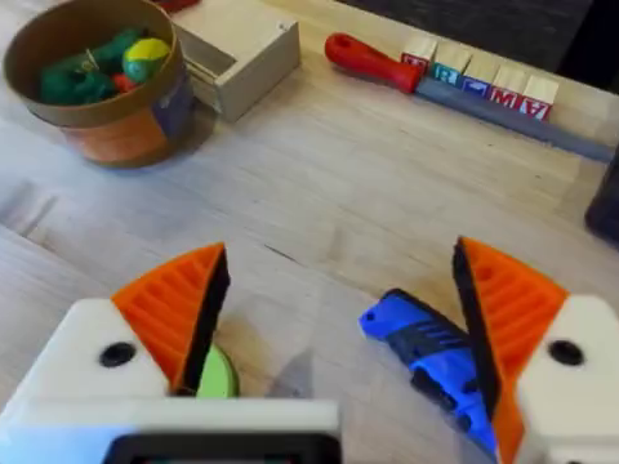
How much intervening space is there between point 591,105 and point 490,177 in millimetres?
144

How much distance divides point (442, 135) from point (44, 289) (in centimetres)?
38.4

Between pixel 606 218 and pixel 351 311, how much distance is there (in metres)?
0.221

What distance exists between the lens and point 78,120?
37.6 centimetres

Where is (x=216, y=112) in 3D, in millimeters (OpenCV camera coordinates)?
(-95, -123, 487)

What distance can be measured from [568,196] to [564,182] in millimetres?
15

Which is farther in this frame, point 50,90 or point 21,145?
point 21,145

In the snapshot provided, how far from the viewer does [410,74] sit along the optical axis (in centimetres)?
46.7

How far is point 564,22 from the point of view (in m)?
1.776

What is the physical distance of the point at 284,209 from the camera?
429 millimetres

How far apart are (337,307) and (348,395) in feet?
0.224

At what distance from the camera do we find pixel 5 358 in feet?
1.244

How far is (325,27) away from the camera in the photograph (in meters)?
0.541

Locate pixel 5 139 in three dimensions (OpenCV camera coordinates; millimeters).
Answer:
(-303, -93, 485)

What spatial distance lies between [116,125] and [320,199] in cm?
18.1

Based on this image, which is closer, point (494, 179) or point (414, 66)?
point (494, 179)

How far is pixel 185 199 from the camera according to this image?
1.444 feet

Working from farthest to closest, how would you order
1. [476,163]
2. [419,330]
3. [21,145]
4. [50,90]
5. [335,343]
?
1. [21,145]
2. [476,163]
3. [50,90]
4. [335,343]
5. [419,330]

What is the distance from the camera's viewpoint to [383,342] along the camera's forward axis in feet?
1.187

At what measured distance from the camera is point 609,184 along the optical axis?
370 mm

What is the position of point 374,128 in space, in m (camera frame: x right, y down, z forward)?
(0.065, -0.104, 0.467)

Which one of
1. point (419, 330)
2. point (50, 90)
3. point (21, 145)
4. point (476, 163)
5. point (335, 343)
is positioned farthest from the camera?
point (21, 145)

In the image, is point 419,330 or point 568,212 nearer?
point 419,330
